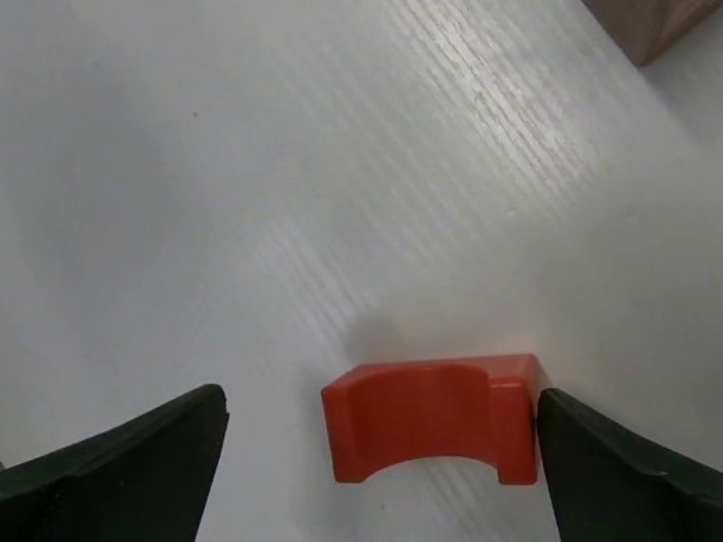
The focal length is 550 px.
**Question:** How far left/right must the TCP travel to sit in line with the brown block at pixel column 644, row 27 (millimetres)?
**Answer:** Right: 60 millimetres

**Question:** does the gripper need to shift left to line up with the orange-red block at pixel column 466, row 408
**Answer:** No

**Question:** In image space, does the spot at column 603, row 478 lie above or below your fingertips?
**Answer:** Below

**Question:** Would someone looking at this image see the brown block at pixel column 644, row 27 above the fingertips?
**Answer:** Yes

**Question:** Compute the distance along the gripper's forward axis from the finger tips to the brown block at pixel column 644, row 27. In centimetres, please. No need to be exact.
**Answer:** 5 centimetres

